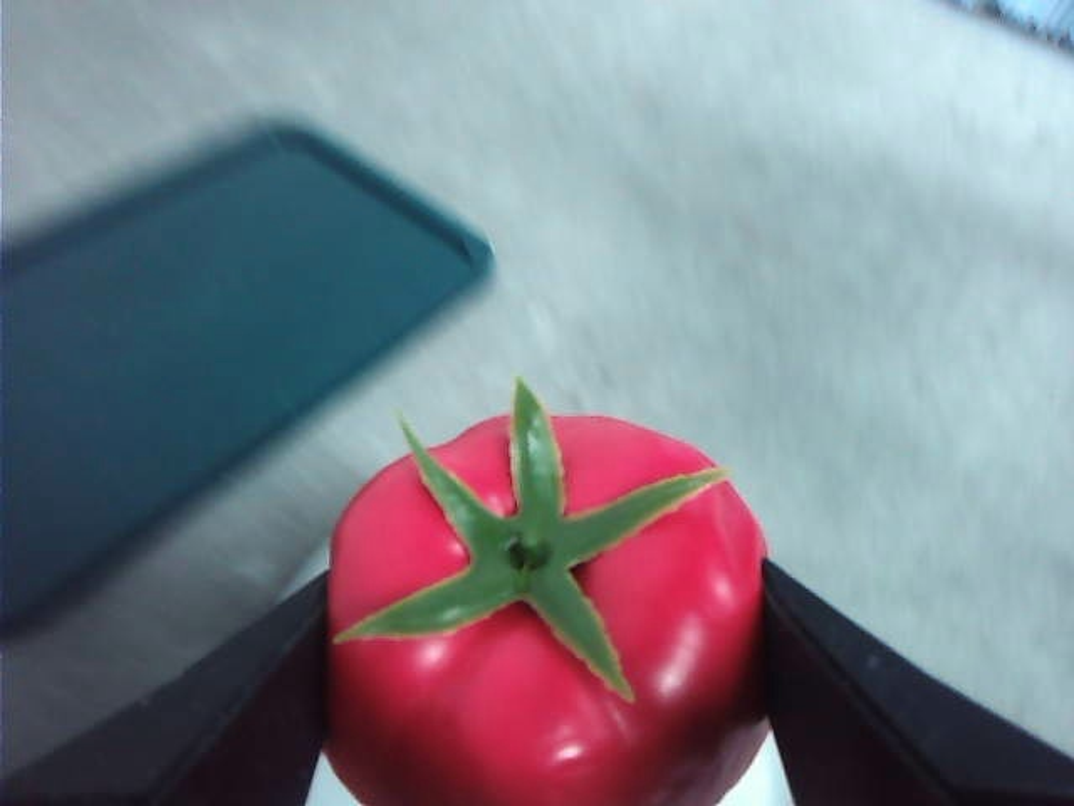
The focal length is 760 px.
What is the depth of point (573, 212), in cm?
42.0
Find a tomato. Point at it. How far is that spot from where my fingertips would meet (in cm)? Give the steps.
Where the fingertips would meet: pixel (555, 587), depth ~ 12.3 cm
Tomato: pixel (554, 650), depth ~ 9.5 cm
Ahead = object depth - fingertip depth = 9.5 - 12.3 = -2.8 cm
Right of the fingertips ~ 0.0 cm
Down from the fingertips ~ 0.1 cm
Straight-line distance = sqrt(ahead**2 + right**2 + down**2) = sqrt((-2.8)**2 + 0.0**2 + 0.1**2) = 2.8 cm
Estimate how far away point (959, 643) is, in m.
0.302
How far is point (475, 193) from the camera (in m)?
0.413
